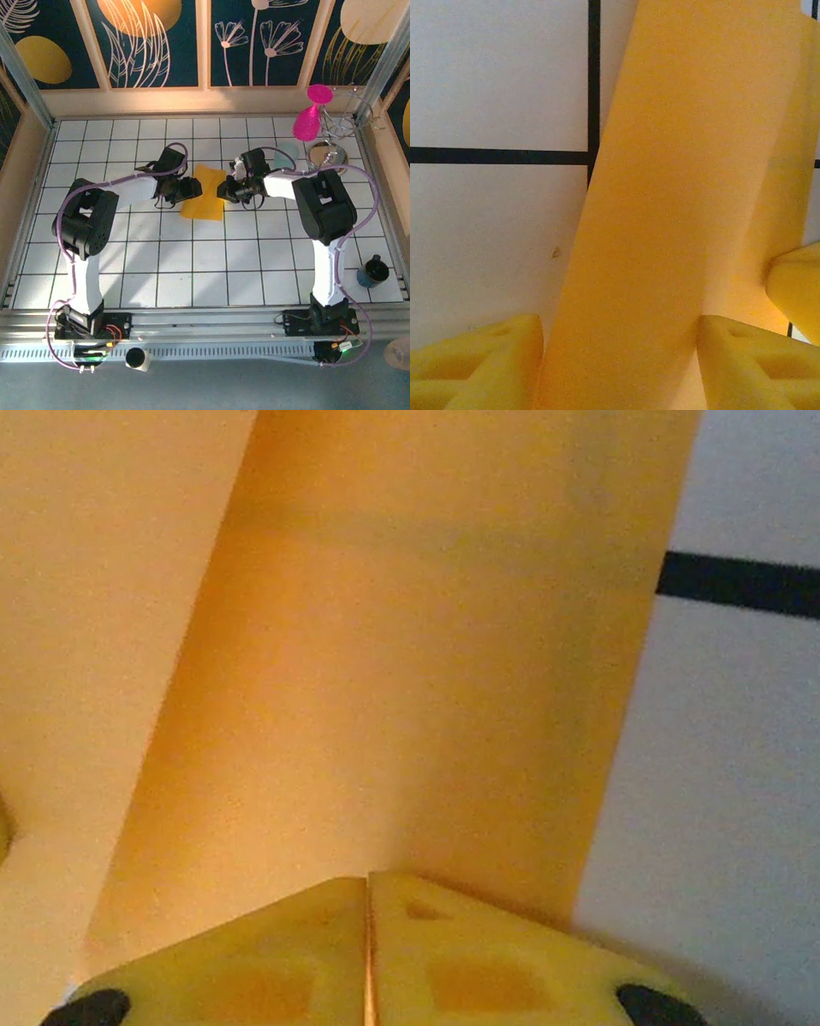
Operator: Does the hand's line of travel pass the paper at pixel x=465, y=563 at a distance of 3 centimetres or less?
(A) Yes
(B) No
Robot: (B)
